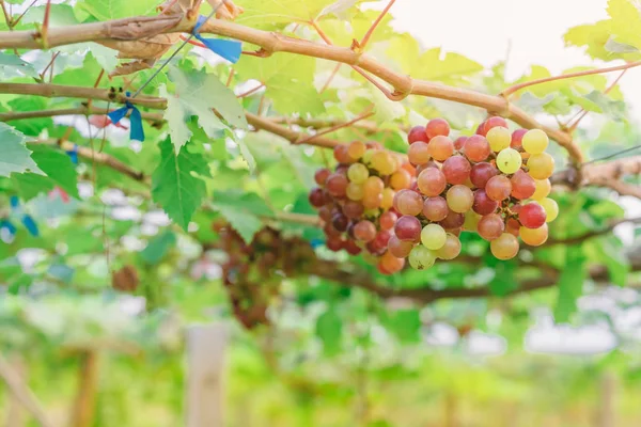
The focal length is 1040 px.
Compute the depth of the spot at pixel x=347, y=106 in camera coordinates. Answer in inches.
42.4 inches

Tell me if the green leaf at x=178, y=183 is beyond 93 inches from the camera.
no

i need the depth for the spot at pixel x=294, y=70
Answer in inches.
38.0 inches

What distance is the blue plastic ribbon at x=219, y=44 from the camera at in inches?
30.7 inches

Depth of the spot at pixel x=215, y=115 from the viewer in inches?
32.0 inches

What is the depth value of the spot at pixel x=309, y=9 in inches?
32.9 inches

